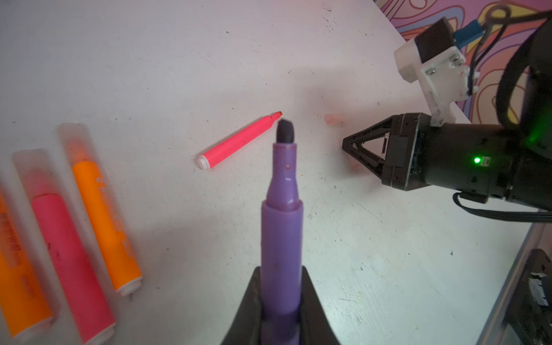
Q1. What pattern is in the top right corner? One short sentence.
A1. It has colorful, wavy, swirling shapes.

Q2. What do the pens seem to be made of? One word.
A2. Plastic

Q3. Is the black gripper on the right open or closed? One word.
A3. Closed

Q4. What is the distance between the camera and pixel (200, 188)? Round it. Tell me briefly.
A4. Pixel (200, 188) sits 0.18 m from the camera.

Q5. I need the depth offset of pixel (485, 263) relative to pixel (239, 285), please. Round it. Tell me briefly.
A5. Along the optical axis, pixel (485, 263) is offset behind pixel (239, 285) by 0.13 m.

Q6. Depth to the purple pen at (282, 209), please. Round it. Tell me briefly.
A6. Along the camera's viewing axis, the purple pen at (282, 209) is 0.06 m out.

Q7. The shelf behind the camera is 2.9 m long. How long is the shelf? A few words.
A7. 2.9 m long

